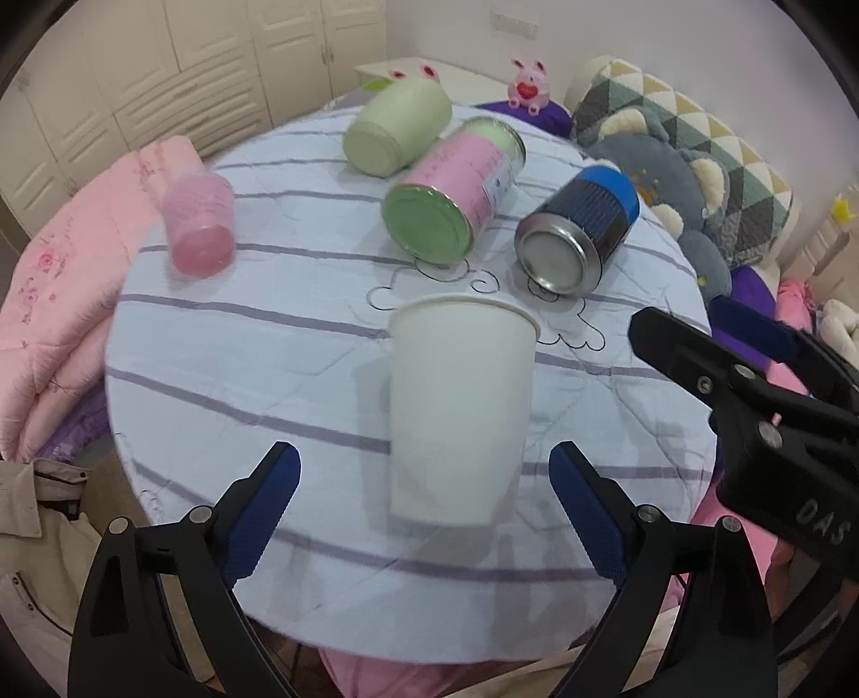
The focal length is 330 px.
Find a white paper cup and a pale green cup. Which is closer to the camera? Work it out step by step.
White paper cup: pixel (463, 352), depth ≈ 12.5 cm
Pale green cup: pixel (401, 122), depth ≈ 23.8 cm
Depths: 12.5 < 23.8
Answer: white paper cup
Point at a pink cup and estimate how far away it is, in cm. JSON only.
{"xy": [198, 206], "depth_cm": 18.8}
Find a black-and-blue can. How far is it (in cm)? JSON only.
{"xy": [568, 241], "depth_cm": 17.5}
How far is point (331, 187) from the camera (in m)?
0.267
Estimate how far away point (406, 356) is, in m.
0.136
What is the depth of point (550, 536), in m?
0.142
